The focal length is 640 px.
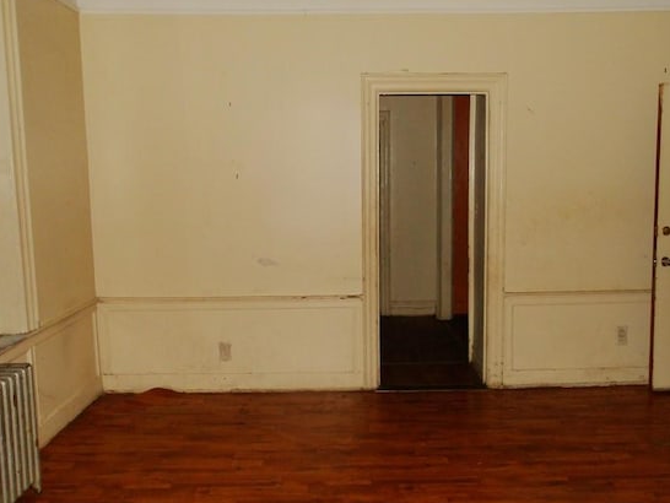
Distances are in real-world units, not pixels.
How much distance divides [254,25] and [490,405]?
2871 millimetres

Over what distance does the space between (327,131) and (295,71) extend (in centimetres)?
43

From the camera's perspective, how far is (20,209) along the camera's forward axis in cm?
337

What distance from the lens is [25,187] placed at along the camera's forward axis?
11.1 feet

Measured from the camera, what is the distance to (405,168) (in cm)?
655

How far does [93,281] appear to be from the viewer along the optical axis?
4.31m

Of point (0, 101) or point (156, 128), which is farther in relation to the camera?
point (156, 128)

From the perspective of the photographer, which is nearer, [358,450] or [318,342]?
[358,450]

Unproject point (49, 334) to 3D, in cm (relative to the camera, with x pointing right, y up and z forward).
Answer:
(-161, -47, 366)

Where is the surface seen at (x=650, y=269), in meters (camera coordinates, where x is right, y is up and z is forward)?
(2.15, -0.12, 4.34)

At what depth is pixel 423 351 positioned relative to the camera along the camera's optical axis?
5352 millimetres

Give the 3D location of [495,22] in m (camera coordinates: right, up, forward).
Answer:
(1.03, 1.48, 4.15)

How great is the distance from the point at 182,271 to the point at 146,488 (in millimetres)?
1590

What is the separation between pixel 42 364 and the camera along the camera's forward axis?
359 cm

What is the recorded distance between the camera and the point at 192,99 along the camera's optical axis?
13.8 ft

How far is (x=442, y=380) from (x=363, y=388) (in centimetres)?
59

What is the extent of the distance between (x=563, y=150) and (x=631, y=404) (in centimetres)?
169

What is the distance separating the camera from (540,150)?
4234 millimetres

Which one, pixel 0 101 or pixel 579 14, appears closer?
pixel 0 101

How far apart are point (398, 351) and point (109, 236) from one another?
2457 mm

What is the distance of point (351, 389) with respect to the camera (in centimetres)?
441
